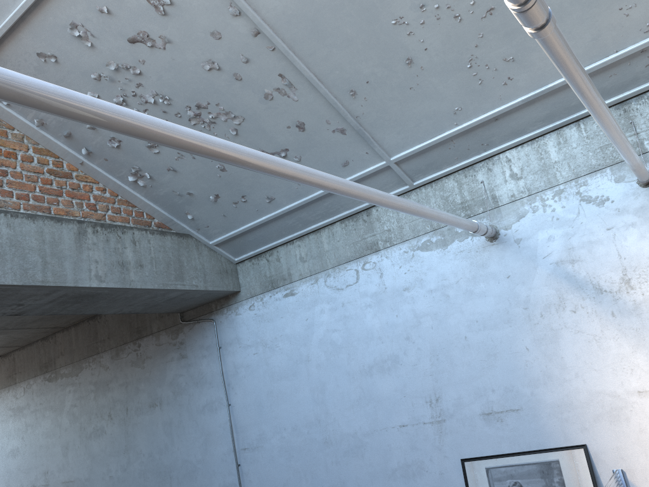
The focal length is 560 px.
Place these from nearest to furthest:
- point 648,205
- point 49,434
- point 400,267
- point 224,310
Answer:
point 648,205 < point 400,267 < point 224,310 < point 49,434

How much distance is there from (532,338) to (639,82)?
2.23m

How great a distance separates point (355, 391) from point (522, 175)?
2689 mm

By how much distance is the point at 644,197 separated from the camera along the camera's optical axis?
174 inches

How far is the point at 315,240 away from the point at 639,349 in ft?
10.8

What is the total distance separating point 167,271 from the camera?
604cm

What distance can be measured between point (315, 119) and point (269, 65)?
66 centimetres

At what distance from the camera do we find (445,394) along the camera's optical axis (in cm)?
523

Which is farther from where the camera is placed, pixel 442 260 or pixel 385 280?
pixel 385 280

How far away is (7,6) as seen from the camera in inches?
167

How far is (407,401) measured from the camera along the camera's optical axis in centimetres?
545

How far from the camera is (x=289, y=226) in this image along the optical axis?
20.6 ft

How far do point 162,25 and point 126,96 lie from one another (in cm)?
87

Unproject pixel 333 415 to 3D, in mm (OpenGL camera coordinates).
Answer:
(97, -1810, -5932)

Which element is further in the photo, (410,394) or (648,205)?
(410,394)

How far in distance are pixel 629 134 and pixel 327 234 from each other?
3.04 metres

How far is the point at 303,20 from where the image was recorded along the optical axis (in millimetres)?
4185

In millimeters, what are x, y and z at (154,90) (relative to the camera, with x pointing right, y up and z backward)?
(-1460, 1308, -4824)

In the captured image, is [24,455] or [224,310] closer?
[224,310]

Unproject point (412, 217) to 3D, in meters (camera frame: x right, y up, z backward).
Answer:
(0.88, 0.26, -5.59)

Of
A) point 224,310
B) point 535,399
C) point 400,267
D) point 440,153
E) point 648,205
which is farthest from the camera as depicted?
point 224,310

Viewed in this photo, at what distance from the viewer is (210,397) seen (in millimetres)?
7019

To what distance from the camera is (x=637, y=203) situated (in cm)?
445
